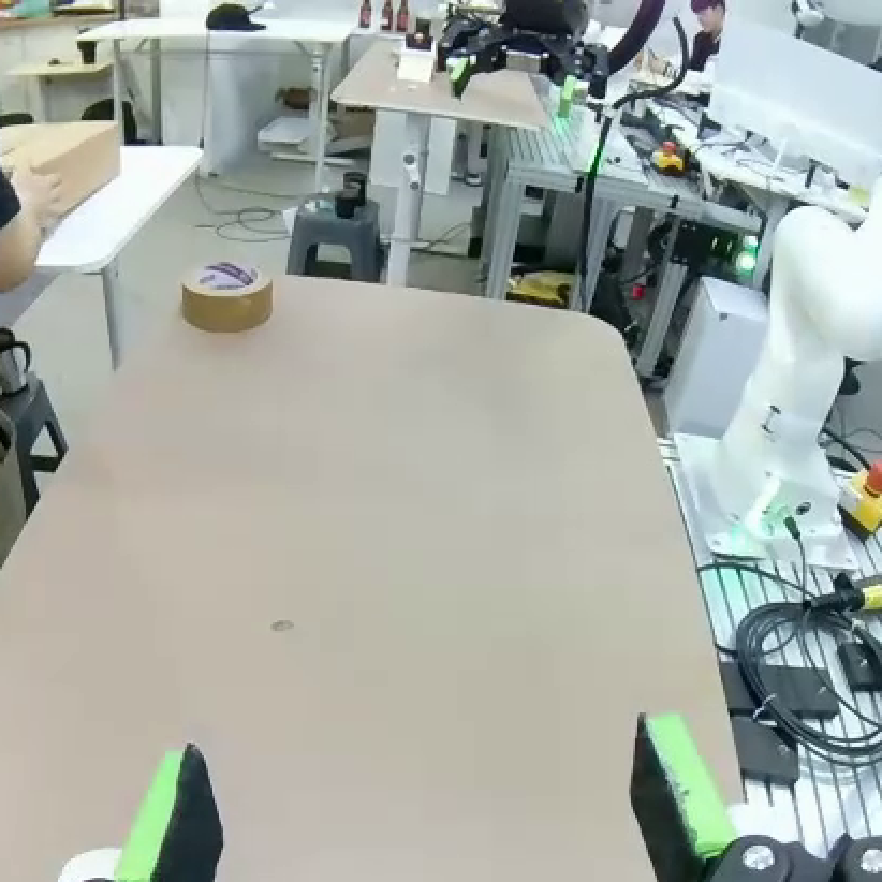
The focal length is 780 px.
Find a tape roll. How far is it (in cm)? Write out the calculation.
Pixel: (228, 299)
Endpoints: (183, 297), (271, 297)
Apparent size = 271 − 183 = 88 px
Physical size ≈ 10.5 cm
Distance = focal length × physical size / apparent size = 780 × 10.5 / 88 = 93.1 cm
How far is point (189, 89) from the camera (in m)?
3.267
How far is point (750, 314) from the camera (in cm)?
200.5
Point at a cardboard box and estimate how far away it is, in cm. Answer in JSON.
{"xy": [80, 151], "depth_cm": 117.3}
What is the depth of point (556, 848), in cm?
47.1
